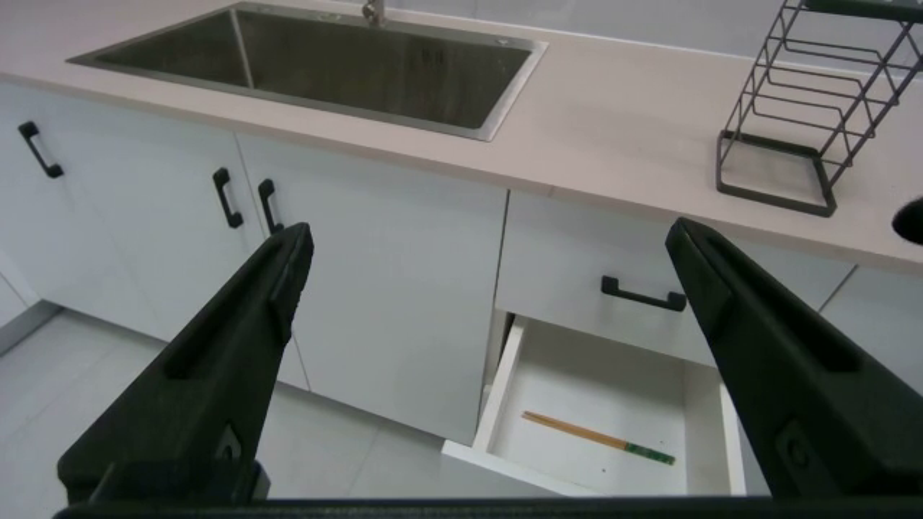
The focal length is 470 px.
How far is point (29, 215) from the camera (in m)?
0.937
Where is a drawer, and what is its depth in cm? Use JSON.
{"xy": [645, 397], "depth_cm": 80.6}
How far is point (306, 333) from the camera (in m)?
0.889
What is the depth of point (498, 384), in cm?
65.8
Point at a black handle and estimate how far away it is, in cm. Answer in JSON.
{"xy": [674, 303], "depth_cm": 58.2}
